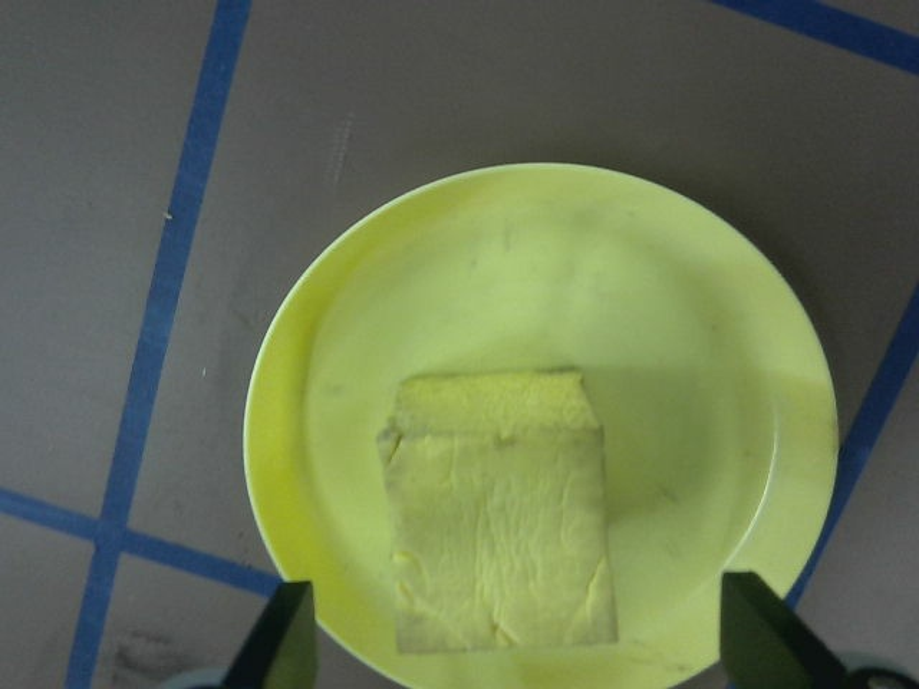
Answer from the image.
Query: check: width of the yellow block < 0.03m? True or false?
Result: False
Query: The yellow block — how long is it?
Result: About 0.080m
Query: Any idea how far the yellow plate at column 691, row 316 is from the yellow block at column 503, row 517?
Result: About 0.093m
